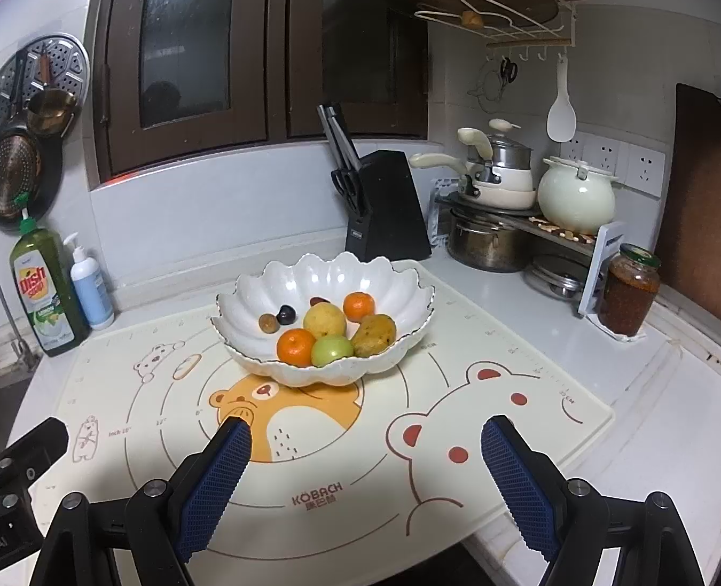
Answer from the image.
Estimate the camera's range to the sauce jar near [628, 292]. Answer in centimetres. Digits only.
40.1
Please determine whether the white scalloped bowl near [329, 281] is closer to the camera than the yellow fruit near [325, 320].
No
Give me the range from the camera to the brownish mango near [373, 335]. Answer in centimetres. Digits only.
37.9
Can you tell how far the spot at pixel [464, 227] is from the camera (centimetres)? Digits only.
61.0
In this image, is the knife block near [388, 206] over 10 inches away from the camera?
Yes
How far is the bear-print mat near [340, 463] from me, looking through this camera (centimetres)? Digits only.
27.0
